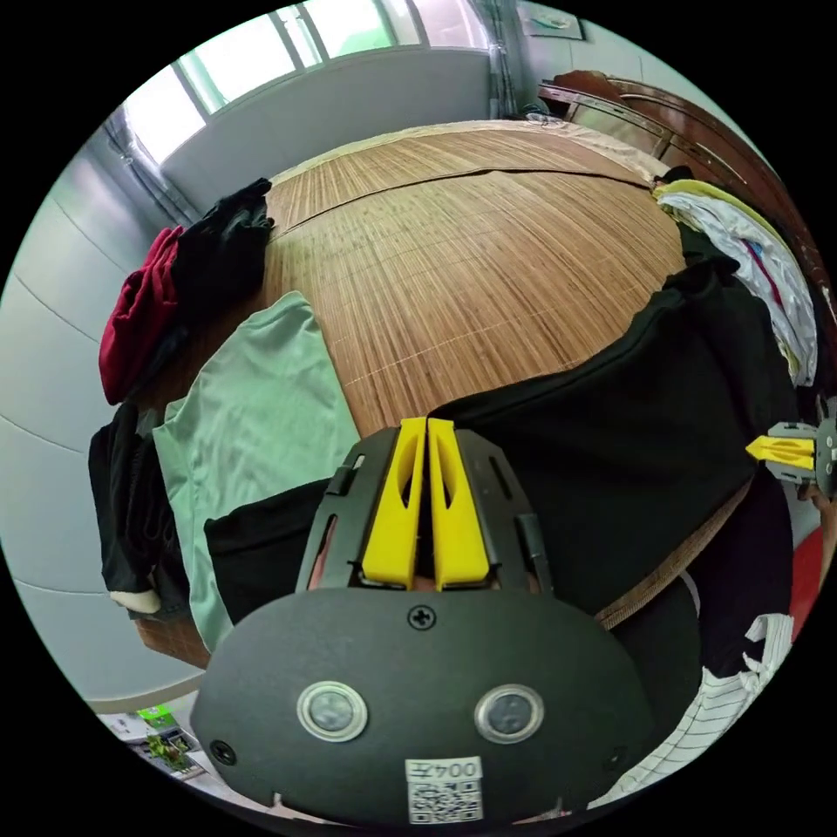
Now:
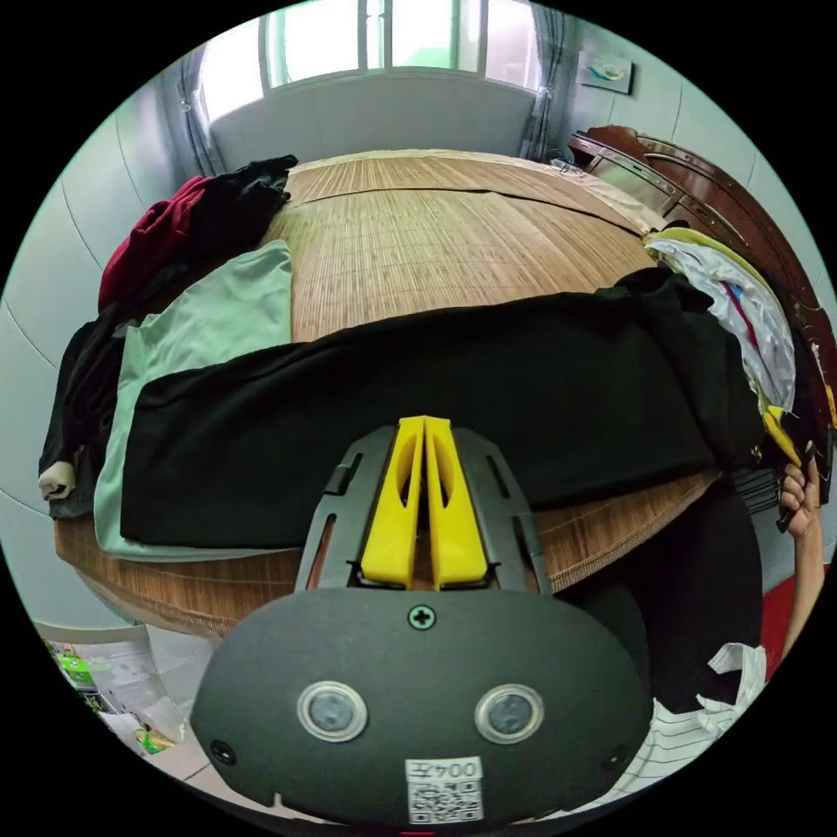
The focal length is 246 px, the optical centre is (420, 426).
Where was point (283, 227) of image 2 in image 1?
[281, 262]
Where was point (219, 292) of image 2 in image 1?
[242, 368]
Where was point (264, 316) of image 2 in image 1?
[312, 399]
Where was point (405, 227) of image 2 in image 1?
[424, 240]
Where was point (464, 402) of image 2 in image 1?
[561, 472]
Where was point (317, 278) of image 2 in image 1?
[353, 332]
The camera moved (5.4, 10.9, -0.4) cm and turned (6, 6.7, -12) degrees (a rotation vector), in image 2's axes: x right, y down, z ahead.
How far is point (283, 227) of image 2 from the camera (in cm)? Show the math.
Match in image 1: (281, 262)
Lens distortion: too large to triangulate
Depth by eye ≈ 40.1 cm
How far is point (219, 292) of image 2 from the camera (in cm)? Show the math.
Match in image 1: (242, 368)
Lens distortion: too large to triangulate
Depth by eye ≈ 28.4 cm
